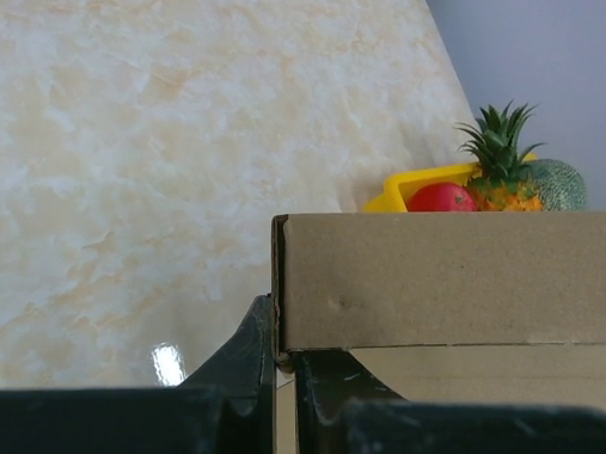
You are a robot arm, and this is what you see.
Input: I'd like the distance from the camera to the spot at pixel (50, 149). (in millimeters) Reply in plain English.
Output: Seen from the camera, the spot at pixel (50, 149) lies at a depth of 357 mm.
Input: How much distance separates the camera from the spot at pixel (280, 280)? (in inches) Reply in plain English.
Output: The camera is separated from the spot at pixel (280, 280) by 3.8 in.
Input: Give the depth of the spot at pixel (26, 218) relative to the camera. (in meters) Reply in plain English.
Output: The spot at pixel (26, 218) is at a depth of 0.329 m.
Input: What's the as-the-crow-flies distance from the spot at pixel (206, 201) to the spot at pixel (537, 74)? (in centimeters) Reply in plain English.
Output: The vector from the spot at pixel (206, 201) to the spot at pixel (537, 74) has a length of 61.7 cm.
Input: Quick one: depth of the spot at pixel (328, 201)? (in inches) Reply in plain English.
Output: The z-distance from the camera to the spot at pixel (328, 201) is 20.5 in.
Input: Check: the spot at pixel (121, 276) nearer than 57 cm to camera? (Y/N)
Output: Y
